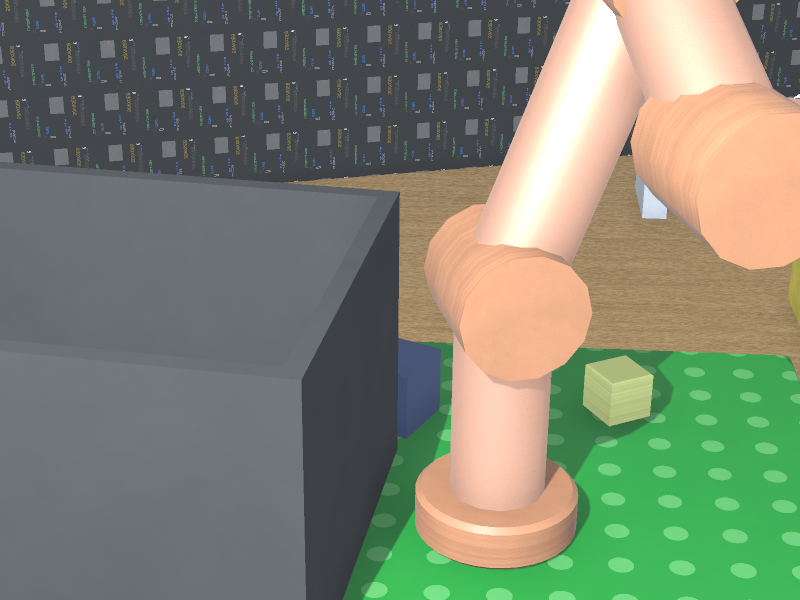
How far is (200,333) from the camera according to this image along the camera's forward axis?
1150 mm

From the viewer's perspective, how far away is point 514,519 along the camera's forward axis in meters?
1.02

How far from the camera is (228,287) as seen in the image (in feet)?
3.70

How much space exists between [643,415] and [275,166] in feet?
10.54

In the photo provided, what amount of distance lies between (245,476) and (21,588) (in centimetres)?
17.8

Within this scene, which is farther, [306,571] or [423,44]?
[423,44]

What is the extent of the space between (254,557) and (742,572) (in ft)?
1.19

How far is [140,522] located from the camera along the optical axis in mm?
878

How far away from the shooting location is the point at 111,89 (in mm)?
4133

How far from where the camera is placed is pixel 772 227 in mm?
797

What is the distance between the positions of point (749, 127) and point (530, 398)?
0.975 feet

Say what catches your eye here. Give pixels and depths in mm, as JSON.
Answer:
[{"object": "block", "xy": [617, 390], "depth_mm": 1200}]

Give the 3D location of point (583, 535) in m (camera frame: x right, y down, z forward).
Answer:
(0.133, 0.171, 1.070)

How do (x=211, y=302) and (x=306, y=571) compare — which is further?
(x=211, y=302)

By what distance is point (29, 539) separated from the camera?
2.950ft

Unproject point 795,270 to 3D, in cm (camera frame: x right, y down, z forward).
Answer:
(96.3, -7.2, 358.5)

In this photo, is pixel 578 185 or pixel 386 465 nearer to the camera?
pixel 578 185

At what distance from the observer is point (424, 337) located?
3.45m
